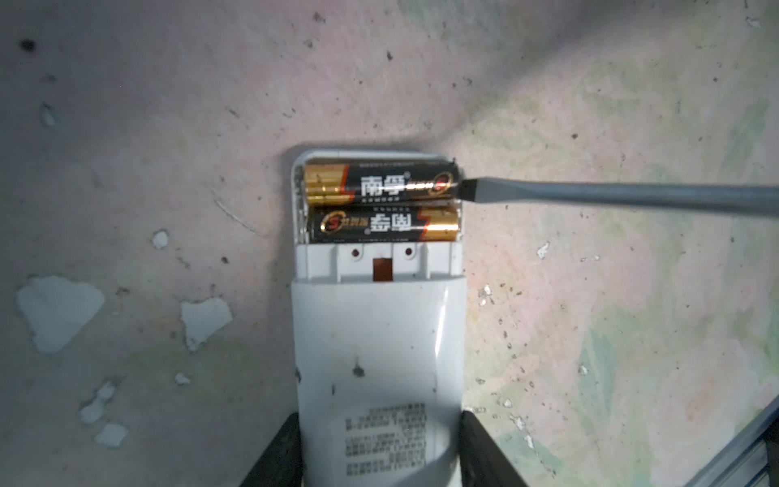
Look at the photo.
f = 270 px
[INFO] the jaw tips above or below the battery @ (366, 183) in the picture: below
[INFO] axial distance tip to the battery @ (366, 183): 0.5 inches
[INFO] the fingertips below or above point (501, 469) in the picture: above
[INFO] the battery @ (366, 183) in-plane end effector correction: left: 0.1 inches, up: 2.9 inches
